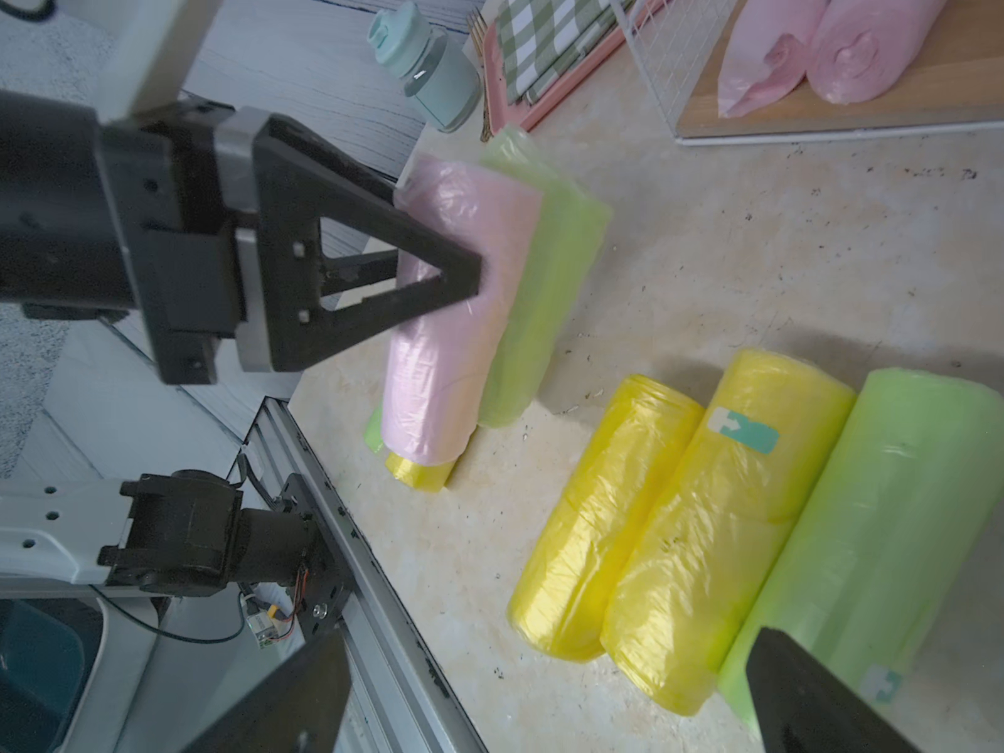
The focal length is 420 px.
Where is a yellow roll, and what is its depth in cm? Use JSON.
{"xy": [733, 497], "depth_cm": 16.2}
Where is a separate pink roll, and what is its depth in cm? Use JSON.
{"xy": [474, 205], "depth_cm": 15.4}
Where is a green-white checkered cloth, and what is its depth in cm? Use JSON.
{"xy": [541, 27], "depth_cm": 42.8}
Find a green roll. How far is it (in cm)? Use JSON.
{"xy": [934, 445], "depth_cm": 13.1}
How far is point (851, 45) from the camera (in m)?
0.191
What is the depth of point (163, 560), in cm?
31.4
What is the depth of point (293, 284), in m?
0.126
